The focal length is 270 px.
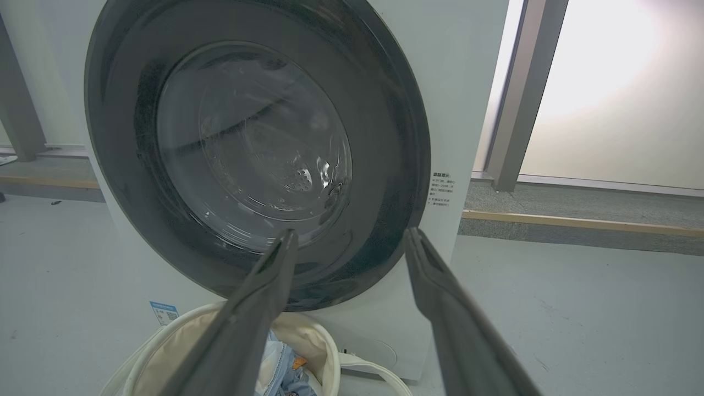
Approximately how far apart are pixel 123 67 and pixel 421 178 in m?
0.415

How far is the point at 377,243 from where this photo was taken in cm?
37.3

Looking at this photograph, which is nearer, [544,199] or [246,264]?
[246,264]

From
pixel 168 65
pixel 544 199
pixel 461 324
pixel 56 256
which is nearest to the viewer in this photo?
pixel 461 324

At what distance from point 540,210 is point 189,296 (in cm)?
125.8

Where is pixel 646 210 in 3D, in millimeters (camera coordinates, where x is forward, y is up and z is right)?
(1127, -62, 1302)

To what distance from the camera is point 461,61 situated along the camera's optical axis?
0.308m

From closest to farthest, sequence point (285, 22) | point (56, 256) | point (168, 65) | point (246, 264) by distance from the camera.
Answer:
point (285, 22) → point (168, 65) → point (246, 264) → point (56, 256)

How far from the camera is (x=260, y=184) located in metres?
0.453

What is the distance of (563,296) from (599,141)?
33.32 inches

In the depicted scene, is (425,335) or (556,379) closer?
(425,335)

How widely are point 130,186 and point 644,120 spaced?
1.865 m

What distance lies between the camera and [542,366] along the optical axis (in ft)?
2.044

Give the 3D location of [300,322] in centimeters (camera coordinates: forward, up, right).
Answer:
(48.2, -22.4, -8.8)

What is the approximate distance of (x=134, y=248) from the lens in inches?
20.79

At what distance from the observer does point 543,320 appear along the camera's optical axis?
747 millimetres

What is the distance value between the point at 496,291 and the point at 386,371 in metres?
0.599

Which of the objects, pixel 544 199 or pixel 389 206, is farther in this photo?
pixel 544 199

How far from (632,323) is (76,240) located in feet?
6.427

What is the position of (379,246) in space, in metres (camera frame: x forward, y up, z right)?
(0.373, -0.068, 0.040)

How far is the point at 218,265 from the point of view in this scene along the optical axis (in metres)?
0.456

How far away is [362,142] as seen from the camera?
0.345 m

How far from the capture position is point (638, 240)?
3.420ft
